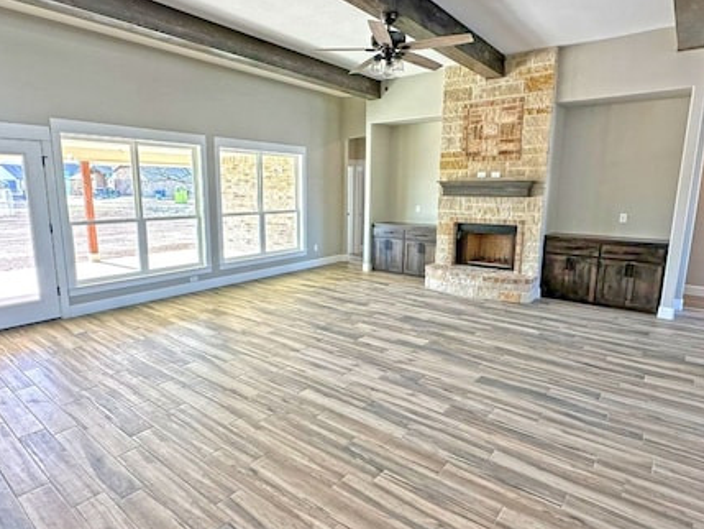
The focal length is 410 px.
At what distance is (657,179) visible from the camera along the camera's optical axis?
5.61 m

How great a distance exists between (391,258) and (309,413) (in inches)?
198

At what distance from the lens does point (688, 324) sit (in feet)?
16.3

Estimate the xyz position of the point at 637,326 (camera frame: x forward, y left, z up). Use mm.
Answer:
(4919, -3287, -712)

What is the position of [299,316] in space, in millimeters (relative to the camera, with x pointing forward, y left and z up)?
(5086, 659, -639)

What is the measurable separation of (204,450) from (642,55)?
618cm

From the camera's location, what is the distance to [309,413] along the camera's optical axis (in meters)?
2.93

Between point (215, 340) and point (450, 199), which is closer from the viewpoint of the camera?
point (215, 340)

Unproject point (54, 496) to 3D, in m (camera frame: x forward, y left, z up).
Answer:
(2.10, 1.55, -1.21)

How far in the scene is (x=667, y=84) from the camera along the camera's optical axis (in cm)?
494

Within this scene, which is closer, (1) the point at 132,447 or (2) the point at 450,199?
(1) the point at 132,447

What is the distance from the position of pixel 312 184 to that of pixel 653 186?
17.4 feet

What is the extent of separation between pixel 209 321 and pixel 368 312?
6.39ft

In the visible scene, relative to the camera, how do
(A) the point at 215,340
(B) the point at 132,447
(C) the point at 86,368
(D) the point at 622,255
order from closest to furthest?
(B) the point at 132,447
(C) the point at 86,368
(A) the point at 215,340
(D) the point at 622,255

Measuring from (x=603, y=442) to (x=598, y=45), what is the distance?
4873 mm

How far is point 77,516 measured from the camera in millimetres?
1974

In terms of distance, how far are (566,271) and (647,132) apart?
6.79 ft

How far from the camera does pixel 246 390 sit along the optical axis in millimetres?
3231

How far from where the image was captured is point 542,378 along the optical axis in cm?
354

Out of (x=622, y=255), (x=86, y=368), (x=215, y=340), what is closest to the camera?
(x=86, y=368)

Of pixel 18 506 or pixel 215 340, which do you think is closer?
pixel 18 506

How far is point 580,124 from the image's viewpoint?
6.02 meters

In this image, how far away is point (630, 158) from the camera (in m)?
5.73
